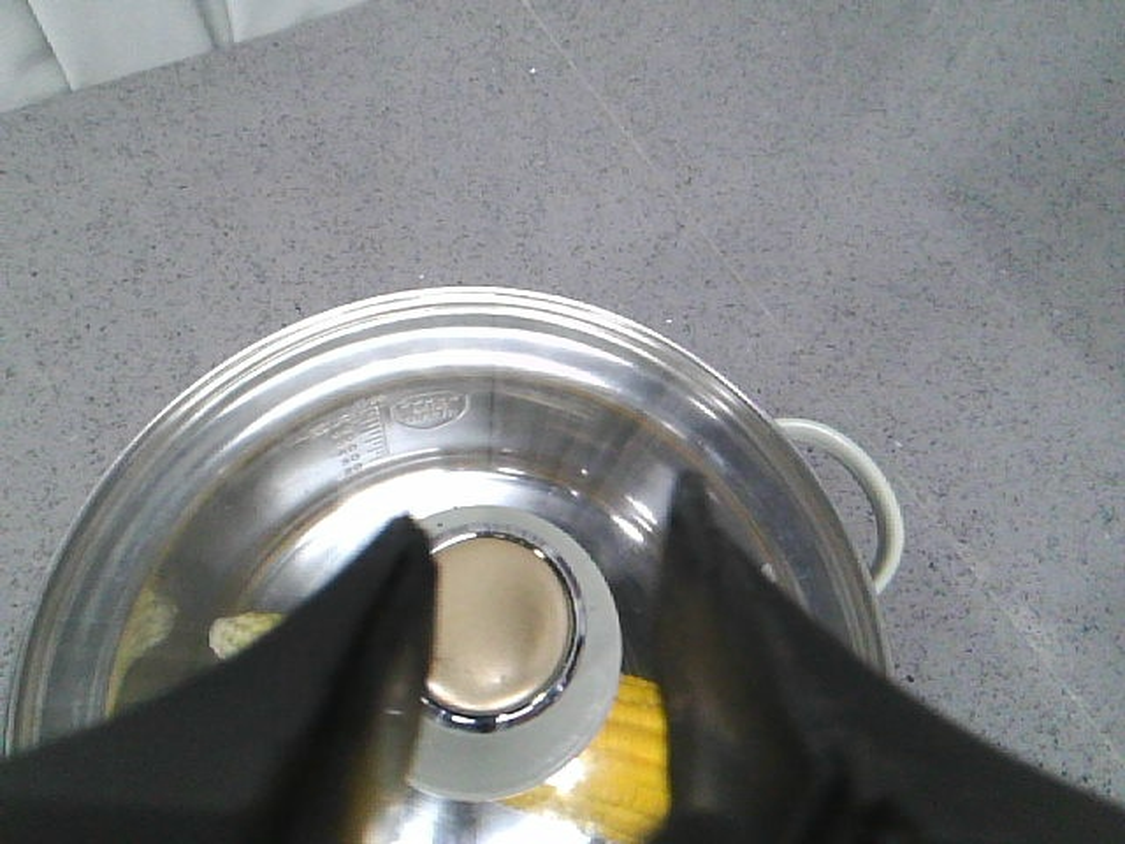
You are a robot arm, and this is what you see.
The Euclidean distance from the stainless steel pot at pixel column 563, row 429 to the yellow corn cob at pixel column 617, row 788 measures 5 inches.
